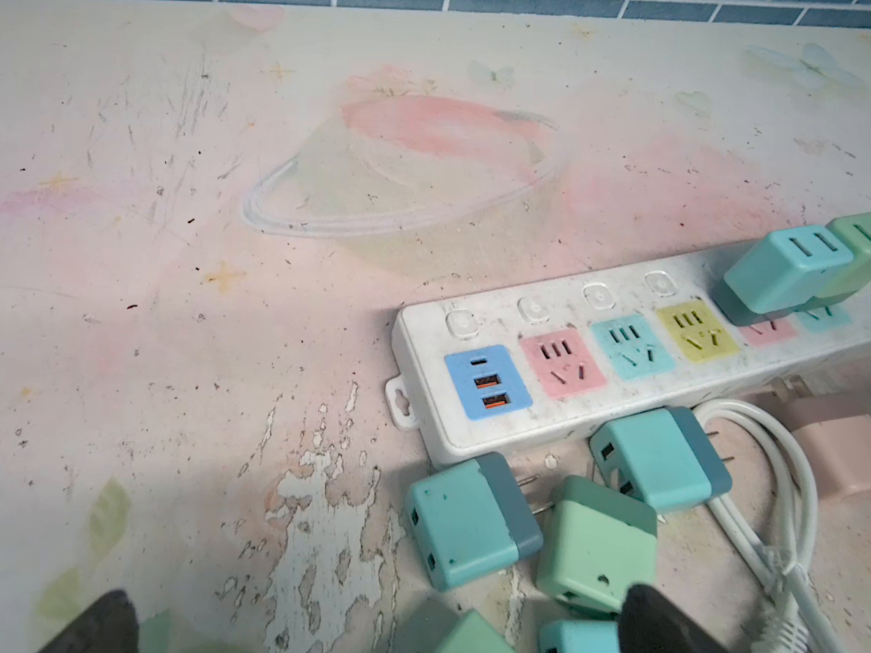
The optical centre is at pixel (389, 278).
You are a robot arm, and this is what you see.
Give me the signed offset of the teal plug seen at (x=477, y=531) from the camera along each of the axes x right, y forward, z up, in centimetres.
(4.3, 20.4, -8.1)
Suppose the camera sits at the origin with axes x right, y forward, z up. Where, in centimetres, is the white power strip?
(7.5, 24.8, -1.9)
